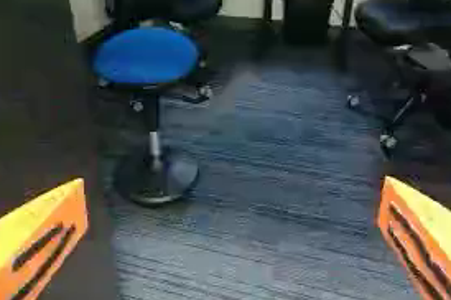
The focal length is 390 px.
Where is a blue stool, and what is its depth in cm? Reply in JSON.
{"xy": [145, 61], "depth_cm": 116.9}
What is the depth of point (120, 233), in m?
1.28
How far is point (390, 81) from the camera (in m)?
2.23
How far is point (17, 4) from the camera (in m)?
0.41
